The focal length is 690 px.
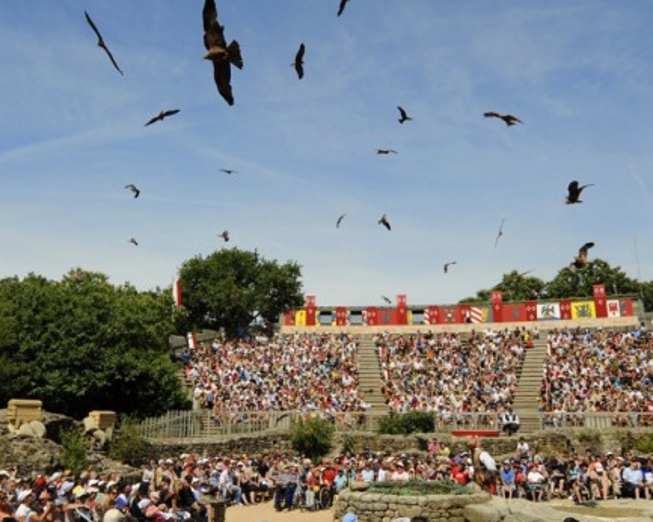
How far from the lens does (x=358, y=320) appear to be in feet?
156

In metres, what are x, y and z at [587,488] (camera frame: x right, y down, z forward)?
(7.11, 6.22, 19.65)

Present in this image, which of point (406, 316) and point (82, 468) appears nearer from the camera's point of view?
point (82, 468)

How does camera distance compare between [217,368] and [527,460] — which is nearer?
[527,460]

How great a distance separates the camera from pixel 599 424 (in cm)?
2862

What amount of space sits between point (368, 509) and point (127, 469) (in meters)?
10.1

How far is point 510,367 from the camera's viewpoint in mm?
36919

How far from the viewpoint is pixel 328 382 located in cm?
3713

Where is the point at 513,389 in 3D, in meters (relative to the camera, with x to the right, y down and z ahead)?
(8.97, 6.22, 34.27)

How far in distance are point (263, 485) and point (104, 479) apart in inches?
337

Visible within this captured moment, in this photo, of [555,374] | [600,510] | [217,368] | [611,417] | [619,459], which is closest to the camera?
[600,510]

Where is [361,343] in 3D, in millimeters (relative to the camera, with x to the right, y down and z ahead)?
(2141, 5212, 44245)

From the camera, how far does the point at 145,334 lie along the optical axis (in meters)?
34.2

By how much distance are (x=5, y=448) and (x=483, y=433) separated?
18.3 m

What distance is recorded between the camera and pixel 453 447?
27573 millimetres

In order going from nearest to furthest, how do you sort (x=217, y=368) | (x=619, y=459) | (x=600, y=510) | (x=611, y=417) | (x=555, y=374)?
(x=600, y=510) < (x=619, y=459) < (x=611, y=417) < (x=555, y=374) < (x=217, y=368)

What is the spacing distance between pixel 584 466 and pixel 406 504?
875cm

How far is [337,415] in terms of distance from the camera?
103 feet

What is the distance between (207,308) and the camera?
71698 millimetres

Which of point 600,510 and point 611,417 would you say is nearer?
point 600,510

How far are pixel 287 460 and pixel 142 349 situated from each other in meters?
12.4

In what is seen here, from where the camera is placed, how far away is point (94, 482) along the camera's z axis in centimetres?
1229

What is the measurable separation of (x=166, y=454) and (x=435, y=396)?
13.8 m
